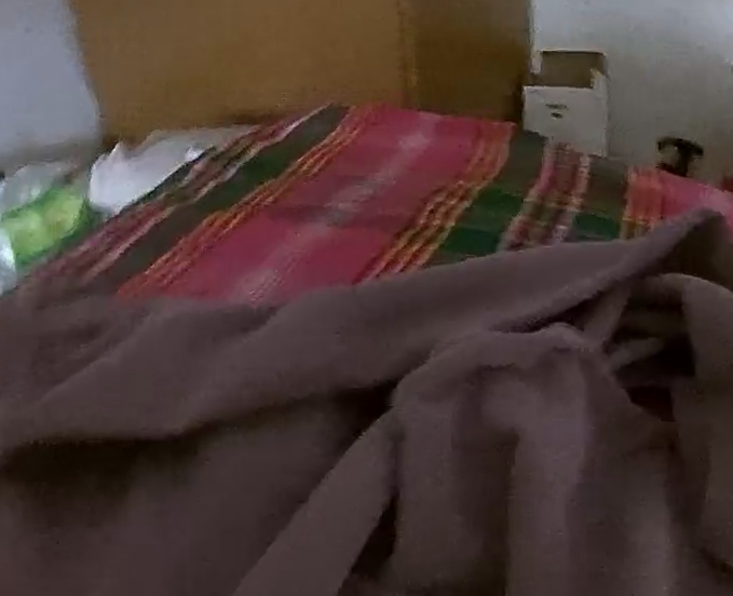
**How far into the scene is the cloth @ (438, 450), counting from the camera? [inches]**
8.4 inches

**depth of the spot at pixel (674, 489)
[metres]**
0.223 metres

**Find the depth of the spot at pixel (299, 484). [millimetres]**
233 millimetres

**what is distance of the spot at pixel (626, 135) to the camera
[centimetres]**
139.8 centimetres

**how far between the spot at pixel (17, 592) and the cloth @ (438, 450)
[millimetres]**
163 millimetres

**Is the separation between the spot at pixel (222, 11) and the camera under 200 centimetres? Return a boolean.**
true

